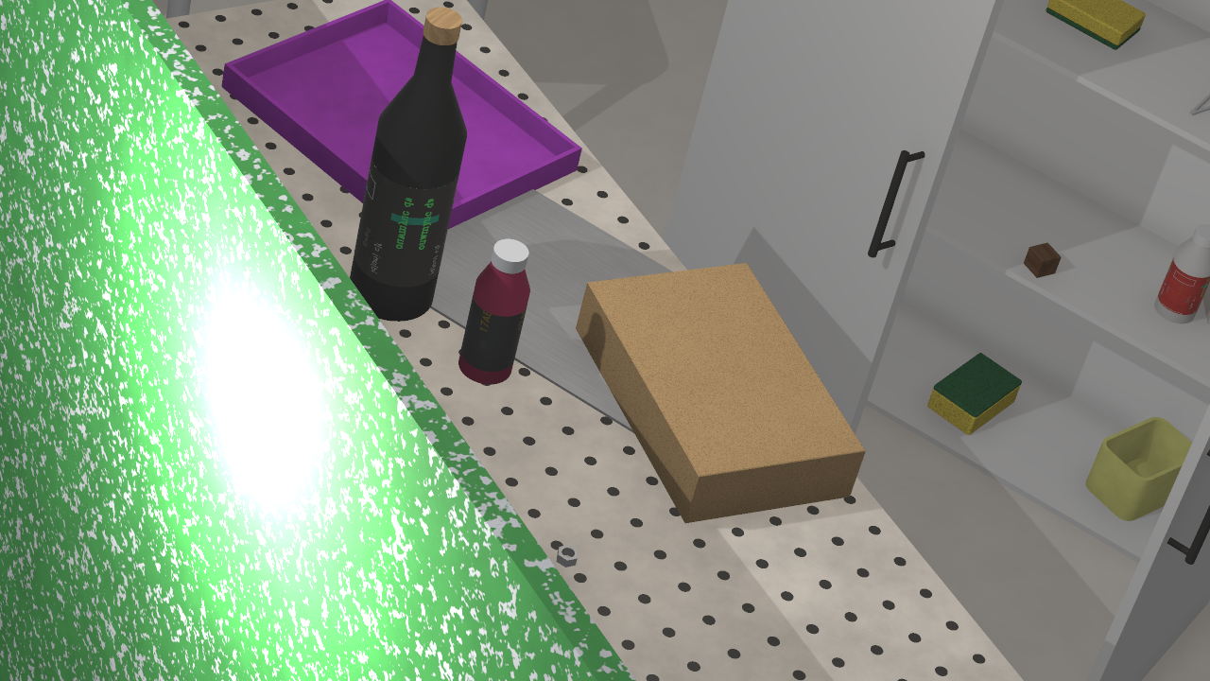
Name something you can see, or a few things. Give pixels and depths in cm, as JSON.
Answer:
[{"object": "tray", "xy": [356, 80], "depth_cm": 287.2}]

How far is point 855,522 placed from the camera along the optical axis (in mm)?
2549

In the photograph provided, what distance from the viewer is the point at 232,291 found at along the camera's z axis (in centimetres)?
190.1

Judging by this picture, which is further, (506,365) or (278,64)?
(278,64)

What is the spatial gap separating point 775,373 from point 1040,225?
1302 mm

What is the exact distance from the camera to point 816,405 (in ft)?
8.404

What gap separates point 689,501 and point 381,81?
617 mm

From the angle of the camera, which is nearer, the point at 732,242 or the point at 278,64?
the point at 278,64

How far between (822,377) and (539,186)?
3.429ft

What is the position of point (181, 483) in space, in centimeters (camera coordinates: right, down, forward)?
(-29.0, 9.8, 204.7)

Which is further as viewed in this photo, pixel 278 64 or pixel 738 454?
pixel 278 64

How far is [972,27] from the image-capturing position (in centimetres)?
337.3

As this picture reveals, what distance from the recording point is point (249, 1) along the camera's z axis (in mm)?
4369

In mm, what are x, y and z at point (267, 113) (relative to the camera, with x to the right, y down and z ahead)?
(-315, -212, 2792)

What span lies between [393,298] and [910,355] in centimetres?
156.0

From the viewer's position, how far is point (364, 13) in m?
2.919

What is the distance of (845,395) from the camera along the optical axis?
147.48 inches

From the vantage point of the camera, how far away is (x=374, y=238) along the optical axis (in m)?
2.572
